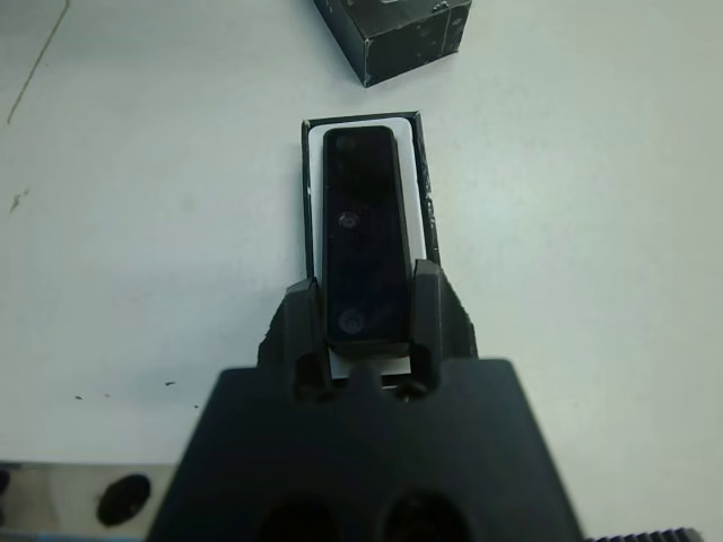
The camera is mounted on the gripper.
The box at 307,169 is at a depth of 12.9 centimetres.
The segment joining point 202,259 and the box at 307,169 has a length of 6.1 centimetres.
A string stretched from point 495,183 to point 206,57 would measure 15.7 centimetres.
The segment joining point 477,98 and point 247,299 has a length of 14.5 centimetres.
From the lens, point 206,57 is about 16.7 centimetres away.
